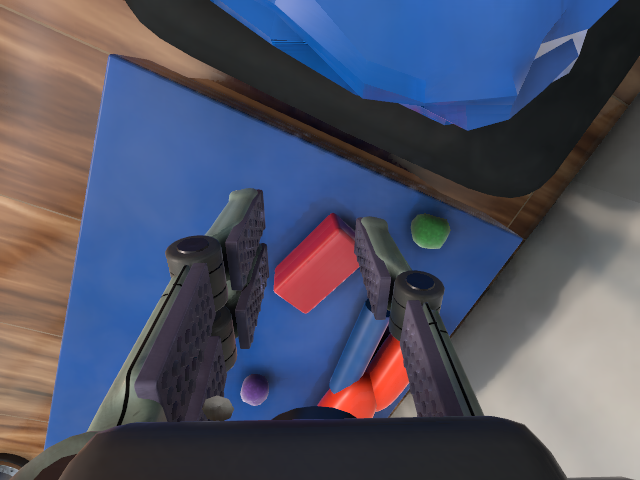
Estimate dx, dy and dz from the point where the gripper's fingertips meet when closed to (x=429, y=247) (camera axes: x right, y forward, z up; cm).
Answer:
(7.5, 7.9, 0.1)

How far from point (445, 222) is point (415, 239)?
21 mm

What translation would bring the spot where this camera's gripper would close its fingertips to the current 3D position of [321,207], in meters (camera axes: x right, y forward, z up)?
(0.005, 0.082, 0.028)

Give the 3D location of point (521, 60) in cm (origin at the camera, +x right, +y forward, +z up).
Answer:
(5.6, 9.0, 5.0)

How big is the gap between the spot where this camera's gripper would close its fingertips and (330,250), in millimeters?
63

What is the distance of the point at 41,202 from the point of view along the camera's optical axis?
391 mm

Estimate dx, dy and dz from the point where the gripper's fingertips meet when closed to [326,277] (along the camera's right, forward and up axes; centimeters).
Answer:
(0.8, 7.0, -1.7)

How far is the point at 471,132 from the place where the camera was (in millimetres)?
161

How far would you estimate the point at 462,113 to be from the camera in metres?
0.10

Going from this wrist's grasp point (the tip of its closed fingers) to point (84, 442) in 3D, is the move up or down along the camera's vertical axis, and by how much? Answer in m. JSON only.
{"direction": "down", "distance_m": 0.021}

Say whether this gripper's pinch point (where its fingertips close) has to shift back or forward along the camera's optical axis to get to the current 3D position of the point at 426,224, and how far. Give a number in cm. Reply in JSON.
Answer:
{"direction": "forward", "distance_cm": 7.3}

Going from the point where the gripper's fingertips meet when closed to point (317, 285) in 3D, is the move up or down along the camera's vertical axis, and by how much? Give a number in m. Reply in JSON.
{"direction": "down", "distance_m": 0.023}

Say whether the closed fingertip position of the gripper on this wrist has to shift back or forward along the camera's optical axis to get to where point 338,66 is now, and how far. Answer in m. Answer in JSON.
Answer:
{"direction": "back", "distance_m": 0.038}

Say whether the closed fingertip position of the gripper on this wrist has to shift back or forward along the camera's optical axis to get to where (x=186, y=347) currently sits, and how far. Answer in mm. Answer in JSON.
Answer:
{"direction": "back", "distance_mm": 65}

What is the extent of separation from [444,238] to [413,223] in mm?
22

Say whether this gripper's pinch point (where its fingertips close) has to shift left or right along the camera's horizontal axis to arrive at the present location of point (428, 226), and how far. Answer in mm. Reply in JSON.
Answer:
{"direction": "right", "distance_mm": 72}

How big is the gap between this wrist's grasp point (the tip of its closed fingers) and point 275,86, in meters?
0.08

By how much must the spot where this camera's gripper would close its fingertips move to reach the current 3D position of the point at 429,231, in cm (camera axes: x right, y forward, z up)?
(7.3, 7.2, 1.2)

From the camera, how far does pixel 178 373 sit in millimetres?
61

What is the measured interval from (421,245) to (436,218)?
0.065ft
